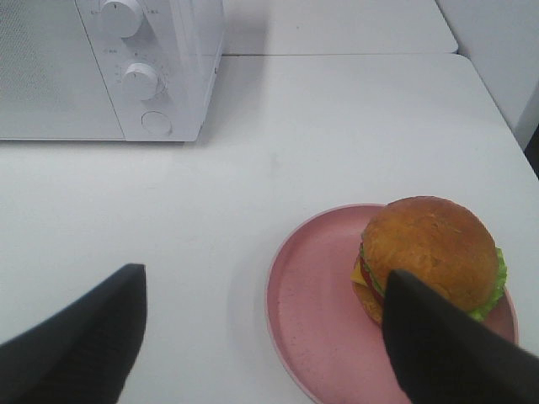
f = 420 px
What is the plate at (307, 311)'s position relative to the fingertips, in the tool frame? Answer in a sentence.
My fingers reach the plate at (307, 311) once I move 4 cm right, 16 cm down and 21 cm forward.
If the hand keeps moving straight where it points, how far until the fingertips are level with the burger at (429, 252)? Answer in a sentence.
The forward distance from the fingertips along the gripper's pointing direction to the burger at (429, 252) is 16 cm.
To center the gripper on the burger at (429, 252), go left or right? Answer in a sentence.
With respect to the fingers, the burger at (429, 252) is located on the right.
